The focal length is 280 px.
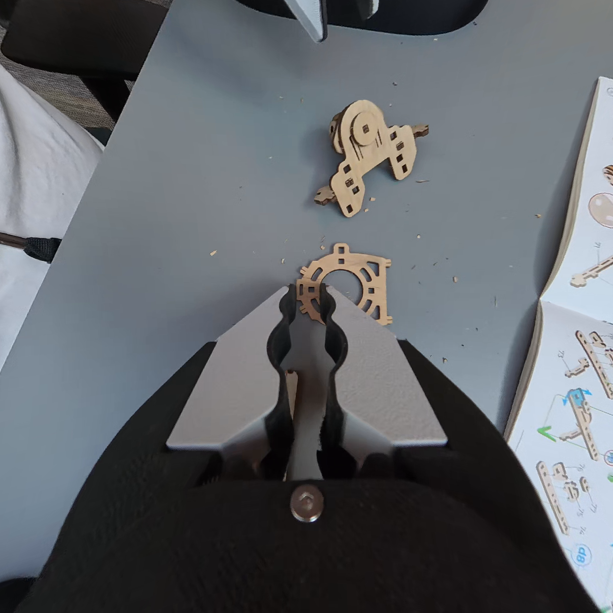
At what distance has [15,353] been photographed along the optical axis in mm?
154

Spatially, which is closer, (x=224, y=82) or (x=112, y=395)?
(x=112, y=395)

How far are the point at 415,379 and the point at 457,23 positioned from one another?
23.3 centimetres

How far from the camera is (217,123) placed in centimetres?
17.5

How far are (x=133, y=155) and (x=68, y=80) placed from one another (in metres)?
1.38

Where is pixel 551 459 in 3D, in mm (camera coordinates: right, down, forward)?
(124, 78, 135)

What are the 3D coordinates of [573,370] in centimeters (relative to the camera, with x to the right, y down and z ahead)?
(13.8, 3.3, 13.8)

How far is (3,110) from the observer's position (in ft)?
0.66

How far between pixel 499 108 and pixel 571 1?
0.10 m

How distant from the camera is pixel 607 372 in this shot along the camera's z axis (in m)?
0.14

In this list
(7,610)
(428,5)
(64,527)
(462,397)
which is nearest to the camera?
(64,527)

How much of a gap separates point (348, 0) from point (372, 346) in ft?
0.71

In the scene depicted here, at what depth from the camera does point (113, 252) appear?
0.16m

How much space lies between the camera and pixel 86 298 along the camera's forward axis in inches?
6.26

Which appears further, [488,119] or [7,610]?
[488,119]

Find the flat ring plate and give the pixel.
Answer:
(349,284)

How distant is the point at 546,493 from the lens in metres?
0.13

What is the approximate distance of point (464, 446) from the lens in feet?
0.20
